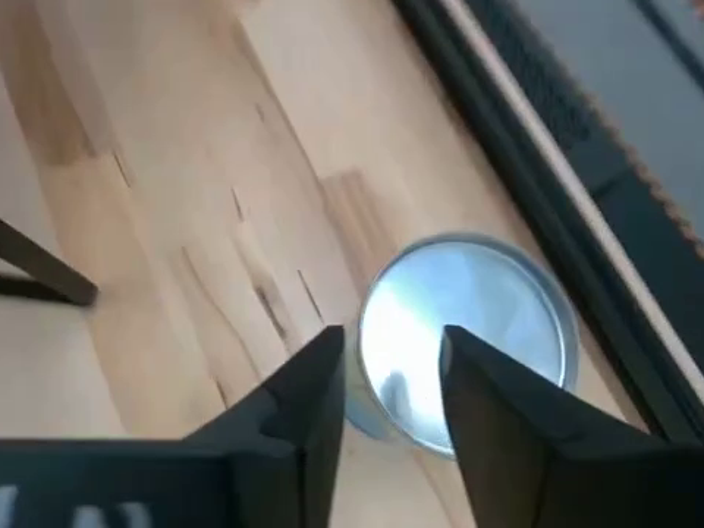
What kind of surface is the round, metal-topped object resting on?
The round, metal-topped object is on a light wooden surface.
What distance is the can at <493, 305> from the robot's fingertips?
5.1 centimeters away.
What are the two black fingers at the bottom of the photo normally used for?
They are used for gripping and picking up objects.
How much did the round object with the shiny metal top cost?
Can't tell from the photo.
